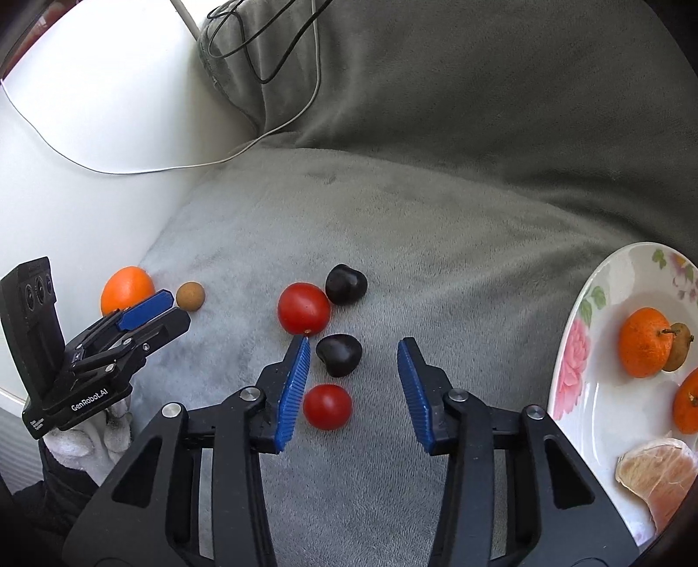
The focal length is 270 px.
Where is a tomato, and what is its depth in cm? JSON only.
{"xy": [304, 309], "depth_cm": 14.7}
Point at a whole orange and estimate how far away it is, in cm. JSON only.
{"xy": [129, 286], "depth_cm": 20.9}
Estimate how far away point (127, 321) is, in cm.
16.7
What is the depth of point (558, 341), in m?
0.110
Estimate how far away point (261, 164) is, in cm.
28.5
